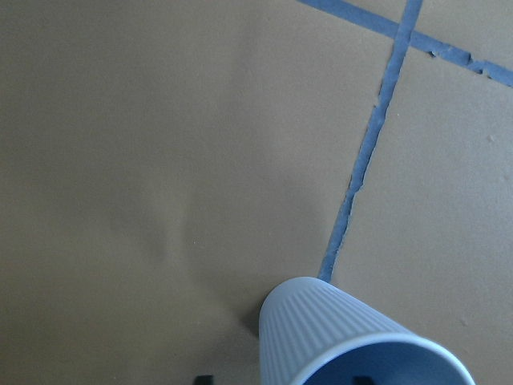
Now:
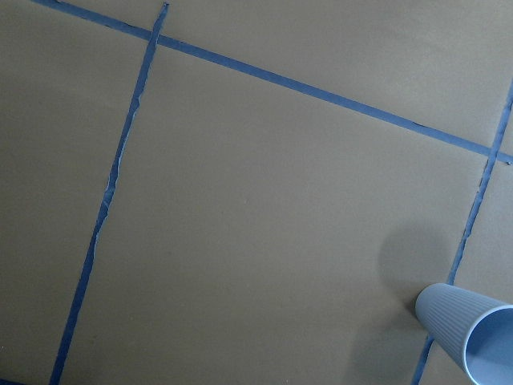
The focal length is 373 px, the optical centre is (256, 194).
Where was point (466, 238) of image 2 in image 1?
[355, 193]
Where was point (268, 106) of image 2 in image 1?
out of view
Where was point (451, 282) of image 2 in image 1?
[327, 275]
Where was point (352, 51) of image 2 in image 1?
out of view
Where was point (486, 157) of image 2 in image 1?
[390, 40]
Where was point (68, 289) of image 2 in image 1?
out of view
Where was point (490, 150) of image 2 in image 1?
[397, 27]
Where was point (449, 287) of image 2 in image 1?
[313, 285]
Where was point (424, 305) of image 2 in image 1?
[263, 320]
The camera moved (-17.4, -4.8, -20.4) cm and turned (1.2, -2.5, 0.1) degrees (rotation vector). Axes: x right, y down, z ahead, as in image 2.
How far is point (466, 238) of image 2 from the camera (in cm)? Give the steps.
Same point in image 1: (355, 193)
Lens distortion: small
With the camera's turn undone = (355, 193) rotated by (-1.2, 2.5, -0.1) degrees = (373, 201)
Shift in x = 373 - 466 = -93 px
Pixels from centre = 373 - 256 = 117 px
Depth = (focal length · move right - pixels from centre · move ahead) / shift = (373 · (-17.4) - 117 · (-20.4)) / (-93) = (-6490.2 - (-2386.8)) / (-93) = -4103.4 / (-93) = 44.1 cm
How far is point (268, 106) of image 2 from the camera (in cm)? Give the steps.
Same point in image 1: out of view, so can't triangulate
Depth by eye ≈ 40.3 cm
